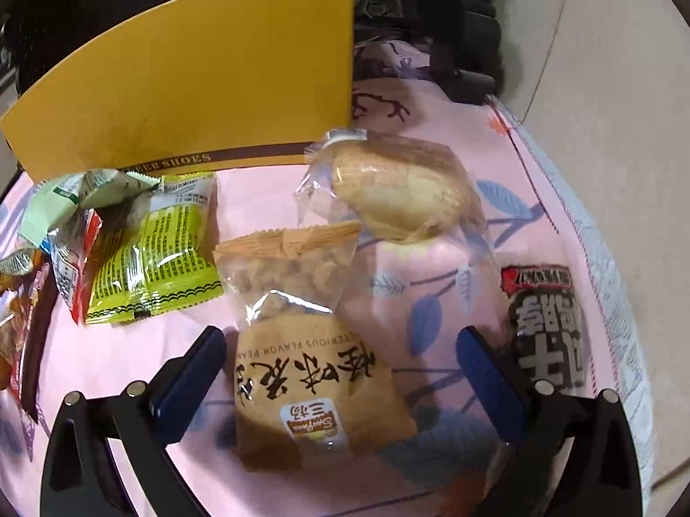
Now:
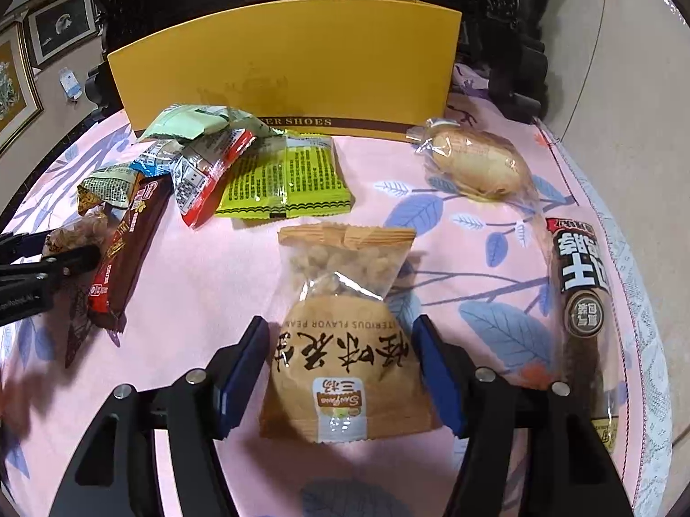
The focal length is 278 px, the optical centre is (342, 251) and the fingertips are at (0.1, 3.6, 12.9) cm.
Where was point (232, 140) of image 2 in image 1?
[86, 224]
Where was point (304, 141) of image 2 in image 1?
[170, 198]
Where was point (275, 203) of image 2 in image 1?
[137, 298]
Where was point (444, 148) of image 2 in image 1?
[344, 177]
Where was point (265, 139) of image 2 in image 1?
[134, 199]
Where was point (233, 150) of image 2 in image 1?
[88, 237]
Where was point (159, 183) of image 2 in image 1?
[50, 267]
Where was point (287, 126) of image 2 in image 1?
[165, 170]
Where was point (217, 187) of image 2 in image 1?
[86, 281]
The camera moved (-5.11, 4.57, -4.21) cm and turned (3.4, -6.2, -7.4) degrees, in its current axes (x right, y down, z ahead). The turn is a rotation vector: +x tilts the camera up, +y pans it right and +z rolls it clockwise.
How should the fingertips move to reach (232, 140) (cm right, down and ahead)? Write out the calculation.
Match in image 1: (86, 224)
Lens distortion: too large to triangulate
Depth ~ 15.5 cm
Right of the camera ~ -6.9 cm
Down from the camera ~ -7.0 cm
Offset = (right, down, depth) - fingertips = (-6.9, -7.0, 15.5) - (0.1, 3.6, 12.9) = (-7.0, -10.6, 2.6) cm
Between the fingers? no
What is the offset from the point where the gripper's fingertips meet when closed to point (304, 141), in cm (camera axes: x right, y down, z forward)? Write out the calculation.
Match in image 1: (170, 198)
Lens distortion: too large to triangulate
Depth ~ 18.8 cm
Right of the camera ~ -2.7 cm
Down from the camera ~ -7.9 cm
Offset = (right, down, depth) - fingertips = (-2.7, -7.9, 18.8) - (0.1, 3.6, 12.9) = (-2.8, -11.5, 5.9) cm
Between the fingers? no
